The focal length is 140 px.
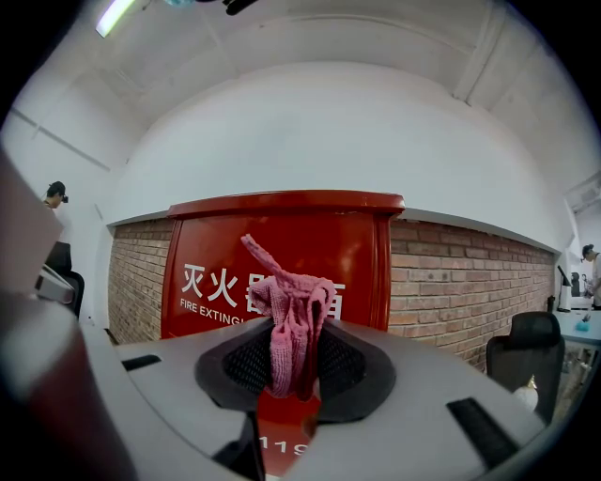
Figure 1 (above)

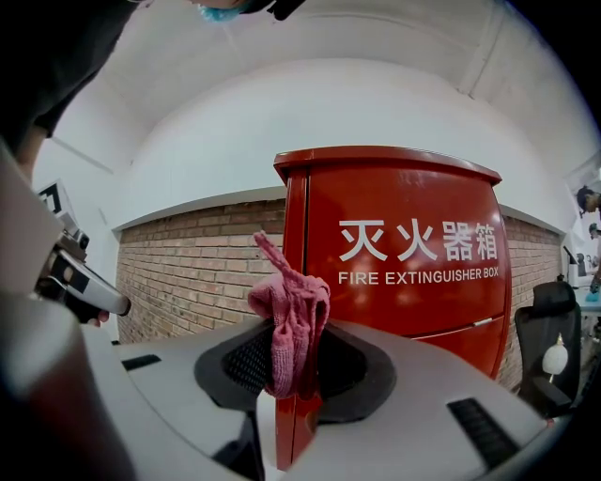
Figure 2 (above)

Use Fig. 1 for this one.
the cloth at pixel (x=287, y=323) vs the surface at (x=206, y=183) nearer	the cloth at pixel (x=287, y=323)
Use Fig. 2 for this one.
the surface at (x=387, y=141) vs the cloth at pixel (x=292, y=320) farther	the surface at (x=387, y=141)
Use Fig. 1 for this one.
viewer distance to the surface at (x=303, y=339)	80mm
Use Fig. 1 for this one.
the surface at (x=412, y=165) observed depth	439mm
